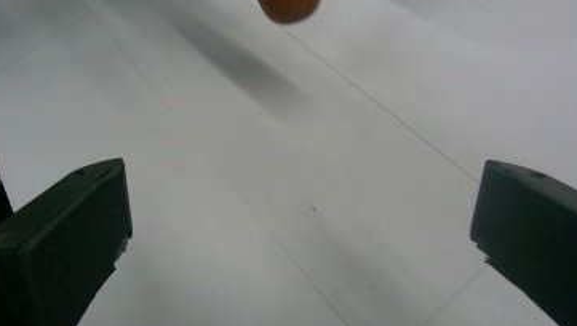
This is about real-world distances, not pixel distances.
**Tell me the distance between the spot at 403,61 and the spot at 167,13.**
17.5 cm

**Estimate the distance from the camera to the spot at 251,283.**
16.6 cm

**Estimate how far the spot at 330,61 lies from the spot at 251,283 in the physical scene.**
13.9 cm

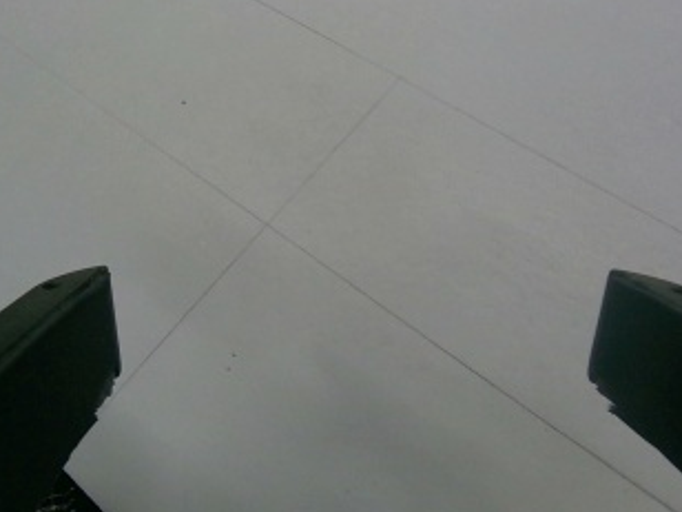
**Tell me the distance between the spot at 585,495 and the spot at 118,171.**
20.8 cm

**Estimate the distance from the camera to the spot at 585,495.**
15.7 cm

**Estimate how far the spot at 366,455 lies from the spot at 178,134 in the physical scene.**
15.0 cm

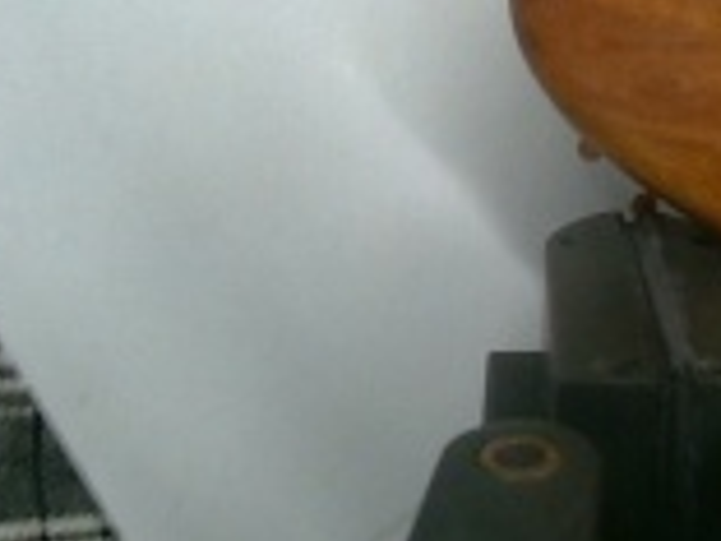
**Tell me the distance between the spot at 321,524 and the spot at 446,316.**
3.3 cm

**Estimate the distance from the camera to the spot at 321,524.**
14.1 cm

**Estimate how far the spot at 367,524 lies from the spot at 228,423 in the physical scene.**
2.4 cm

